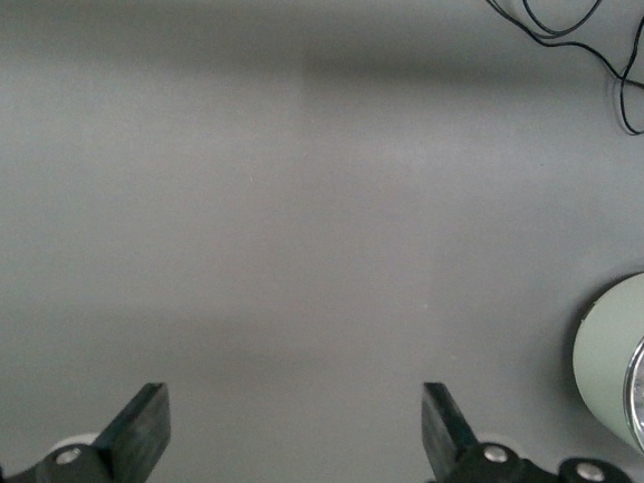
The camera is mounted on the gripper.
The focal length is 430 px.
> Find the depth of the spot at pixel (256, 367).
The depth is 64.3 cm.
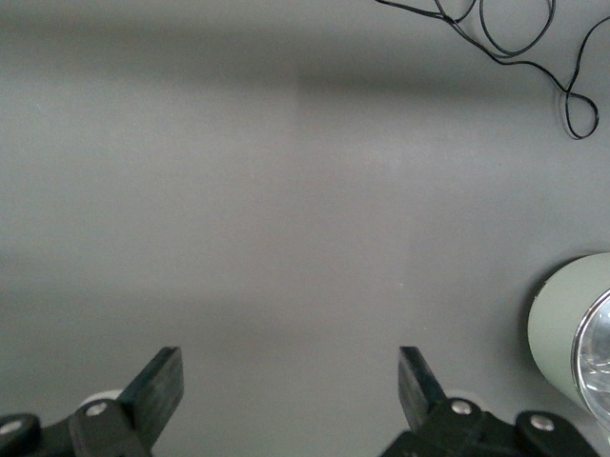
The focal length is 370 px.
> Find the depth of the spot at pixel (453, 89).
The depth is 59.1 cm.
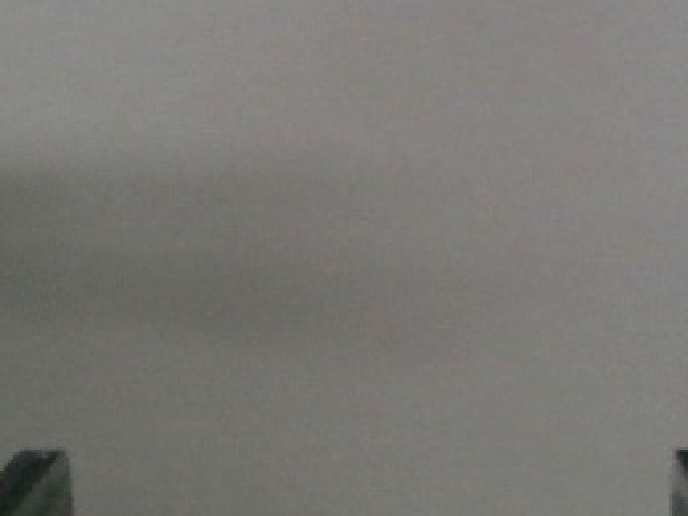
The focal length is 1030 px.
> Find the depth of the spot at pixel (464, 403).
The depth is 63.0 cm.
